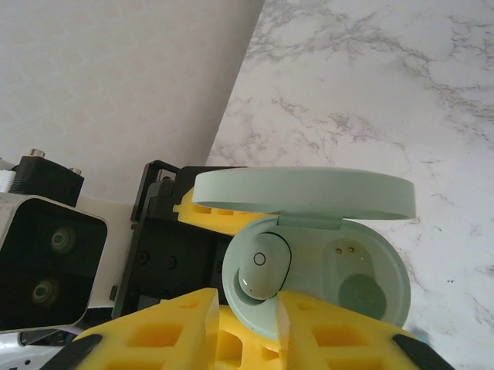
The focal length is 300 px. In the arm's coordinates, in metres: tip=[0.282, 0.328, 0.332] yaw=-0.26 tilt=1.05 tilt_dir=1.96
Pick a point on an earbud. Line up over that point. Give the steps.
Earbud: pixel (265, 266)
Where the gripper would land: (265, 298)
Gap right in the image ≈ 0.001 m
Gap up in the image ≈ 0.011 m
Image right, in the arm's axes = (cos(yaw), sin(yaw)) = (cos(-0.26), sin(-0.26)) = (0.966, -0.257)
Image up, in the arm's axes = (-sin(yaw), cos(yaw)) = (0.257, 0.966)
Move = gap right * image right + gap up * image up = 0.001 * (0.966, -0.257) + 0.011 * (0.257, 0.966) = (0.004, 0.010) m
Target = tip + move = (0.282, 0.328) + (0.004, 0.010) = (0.286, 0.338) m
Length of the move = sqrt(0.004^2 + 0.010^2) = 0.011 m
Lined up before moving (within 0.02 m)? 0.011 < 0.02, so yes
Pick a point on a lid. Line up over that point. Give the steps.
Lid: pixel (311, 192)
Where the gripper would land: (265, 298)
Gap right in the image ≈ 0.034 m
Gap up in the image ≈ 0.025 m
Image right, in the arm's axes = (cos(yaw), sin(yaw)) = (cos(-0.26), sin(-0.26)) = (0.966, -0.257)
Image up, in the arm's axes = (-sin(yaw), cos(yaw)) = (0.257, 0.966)
Move = gap right * image right + gap up * image up = 0.034 * (0.966, -0.257) + 0.025 * (0.257, 0.966) = (0.039, 0.015) m
Target = tip + move = (0.282, 0.328) + (0.039, 0.015) = (0.321, 0.343) m
Length of the move = sqrt(0.039^2 + 0.015^2) = 0.042 m
Lined up before moving (within 0.02 m)? 0.042 >= 0.02, so no
